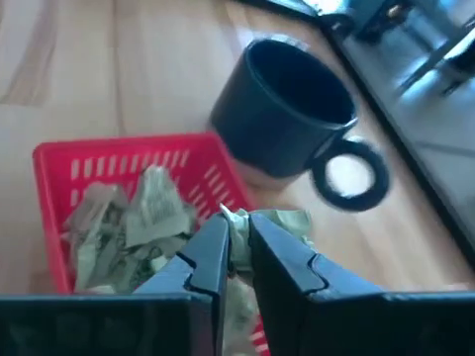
1. Would the dark blue mug @ (290, 110) make it through a 200 mm-wide passage?
A: No B: Yes
B
